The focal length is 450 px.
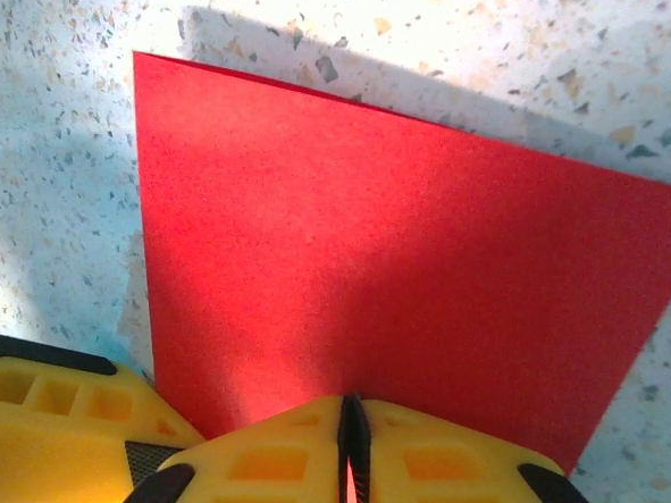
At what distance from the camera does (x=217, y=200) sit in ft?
0.300

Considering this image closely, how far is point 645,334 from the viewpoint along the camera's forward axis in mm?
61

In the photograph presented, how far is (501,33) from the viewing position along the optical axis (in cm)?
6.2

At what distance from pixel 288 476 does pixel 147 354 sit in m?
0.072

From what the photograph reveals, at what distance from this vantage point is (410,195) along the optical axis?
0.236ft

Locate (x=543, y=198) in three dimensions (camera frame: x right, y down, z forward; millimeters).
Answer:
(30, -8, 63)

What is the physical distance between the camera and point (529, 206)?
0.210 ft

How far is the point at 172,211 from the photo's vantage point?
0.326ft

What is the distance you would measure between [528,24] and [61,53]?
0.109 metres

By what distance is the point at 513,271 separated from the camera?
0.068 metres

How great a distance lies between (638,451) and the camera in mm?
66

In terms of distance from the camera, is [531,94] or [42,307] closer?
[531,94]

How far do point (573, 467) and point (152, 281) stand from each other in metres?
0.096

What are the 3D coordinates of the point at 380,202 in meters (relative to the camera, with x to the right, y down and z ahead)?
(0.008, -0.008, 0.075)

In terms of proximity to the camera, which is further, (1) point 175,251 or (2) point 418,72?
(1) point 175,251

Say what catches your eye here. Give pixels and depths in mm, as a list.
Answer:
- red paper [414,249]: 74 mm
